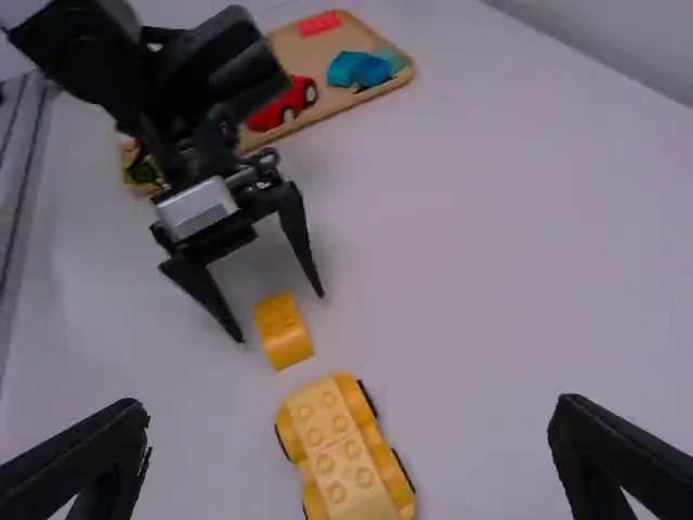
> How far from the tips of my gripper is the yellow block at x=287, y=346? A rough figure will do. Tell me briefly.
It measures 0.21 metres.
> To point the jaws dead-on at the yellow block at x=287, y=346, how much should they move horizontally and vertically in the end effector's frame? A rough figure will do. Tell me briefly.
Move the gripper 0.04 metres left and 0.11 metres down.
